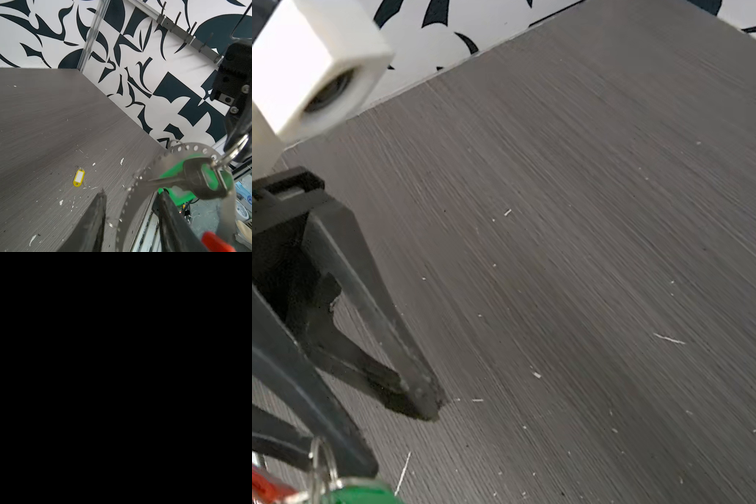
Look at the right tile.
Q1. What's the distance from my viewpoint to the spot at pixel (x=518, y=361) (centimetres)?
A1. 48.9 cm

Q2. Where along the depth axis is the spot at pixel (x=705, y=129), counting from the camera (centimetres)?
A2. 66.5 cm

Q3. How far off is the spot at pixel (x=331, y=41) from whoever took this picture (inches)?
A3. 4.3 in

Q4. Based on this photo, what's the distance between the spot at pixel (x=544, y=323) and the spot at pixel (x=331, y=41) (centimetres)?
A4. 42.4 cm

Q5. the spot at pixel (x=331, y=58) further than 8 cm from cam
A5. yes

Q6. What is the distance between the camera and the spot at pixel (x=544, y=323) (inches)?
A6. 20.2 in

